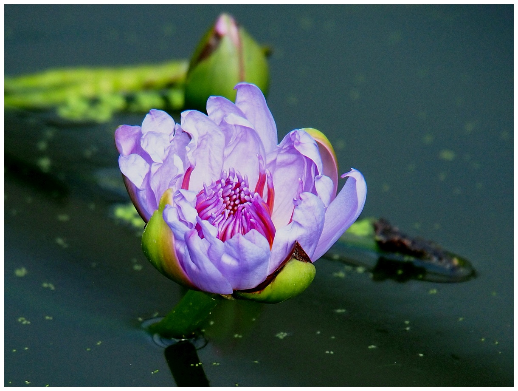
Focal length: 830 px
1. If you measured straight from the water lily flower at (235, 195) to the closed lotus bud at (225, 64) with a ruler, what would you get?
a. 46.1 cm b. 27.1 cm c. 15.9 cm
c
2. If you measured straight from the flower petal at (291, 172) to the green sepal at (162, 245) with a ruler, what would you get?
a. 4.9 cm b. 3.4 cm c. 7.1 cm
c
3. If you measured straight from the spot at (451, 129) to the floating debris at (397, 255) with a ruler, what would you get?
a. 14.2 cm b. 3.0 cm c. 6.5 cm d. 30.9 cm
a
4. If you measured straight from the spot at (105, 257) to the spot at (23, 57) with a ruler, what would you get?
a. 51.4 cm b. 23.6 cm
b
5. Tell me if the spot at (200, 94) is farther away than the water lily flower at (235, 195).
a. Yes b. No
a
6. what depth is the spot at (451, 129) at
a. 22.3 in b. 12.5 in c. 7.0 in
a
